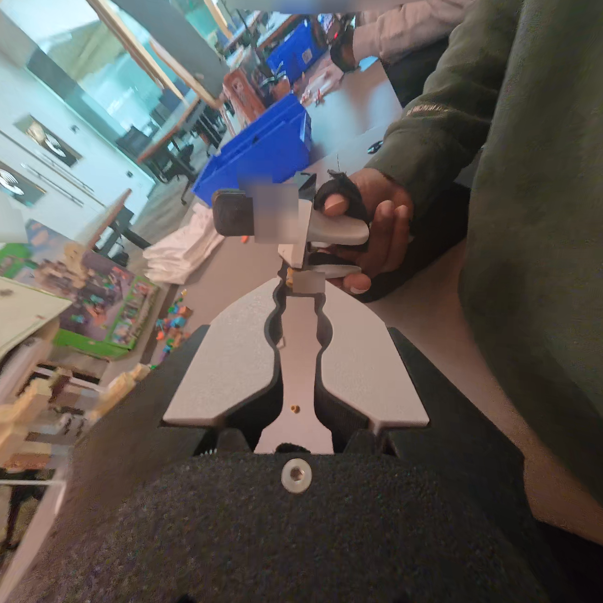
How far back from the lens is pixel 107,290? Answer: The z-distance from the camera to pixel 107,290 is 0.570 m.
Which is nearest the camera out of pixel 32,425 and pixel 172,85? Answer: Of pixel 32,425 and pixel 172,85, the camera is closer to pixel 32,425.
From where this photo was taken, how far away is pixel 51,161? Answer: Pixel 51,161 appears at a camera distance of 4.222 m.
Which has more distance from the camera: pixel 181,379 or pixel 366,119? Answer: Between pixel 366,119 and pixel 181,379, the greater distance from the camera belongs to pixel 366,119.
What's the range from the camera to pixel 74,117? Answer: From where the picture was taken, pixel 74,117 is about 4.693 m away.
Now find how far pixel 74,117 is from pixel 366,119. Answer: In the real scene, pixel 366,119 and pixel 74,117 are separated by 6.737 m, point to point.
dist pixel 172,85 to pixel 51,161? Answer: The 3D distance between pixel 172,85 and pixel 51,161 comes to 2.393 m.
